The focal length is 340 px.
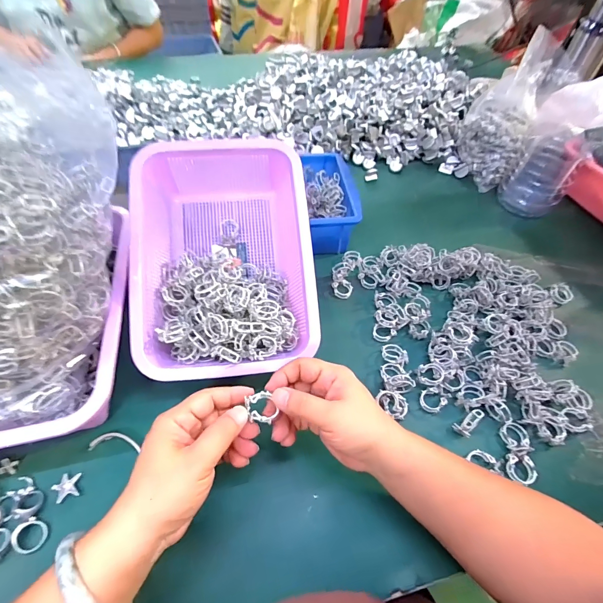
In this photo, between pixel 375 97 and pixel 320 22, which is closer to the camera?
pixel 375 97

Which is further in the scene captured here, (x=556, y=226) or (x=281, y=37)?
(x=281, y=37)

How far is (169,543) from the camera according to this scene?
0.781 ft

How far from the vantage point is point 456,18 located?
1.80 m

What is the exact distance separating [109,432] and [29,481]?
75 millimetres

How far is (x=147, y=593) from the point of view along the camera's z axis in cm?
27.7

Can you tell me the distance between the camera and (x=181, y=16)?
82.30 inches

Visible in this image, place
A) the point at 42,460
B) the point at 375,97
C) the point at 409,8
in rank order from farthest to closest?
the point at 409,8 → the point at 375,97 → the point at 42,460

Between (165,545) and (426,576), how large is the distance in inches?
8.43

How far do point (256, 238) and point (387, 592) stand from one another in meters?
0.39

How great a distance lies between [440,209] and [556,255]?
0.21 m

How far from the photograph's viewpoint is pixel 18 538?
289 millimetres

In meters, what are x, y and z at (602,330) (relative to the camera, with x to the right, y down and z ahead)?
(0.400, 0.038, 0.452)

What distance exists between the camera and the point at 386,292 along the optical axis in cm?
47.4

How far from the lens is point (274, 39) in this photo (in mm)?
1986

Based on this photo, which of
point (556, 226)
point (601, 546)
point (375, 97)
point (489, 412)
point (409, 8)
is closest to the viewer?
point (601, 546)

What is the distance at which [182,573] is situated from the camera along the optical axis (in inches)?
11.51

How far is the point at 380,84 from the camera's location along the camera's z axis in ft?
2.41

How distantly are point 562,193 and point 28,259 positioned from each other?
27.93 inches

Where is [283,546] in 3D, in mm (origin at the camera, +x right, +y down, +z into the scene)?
(-16, 224, 312)

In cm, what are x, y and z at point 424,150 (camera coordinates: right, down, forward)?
(24.4, -29.9, 67.4)

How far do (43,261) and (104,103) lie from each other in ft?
1.87

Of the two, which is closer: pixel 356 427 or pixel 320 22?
pixel 356 427
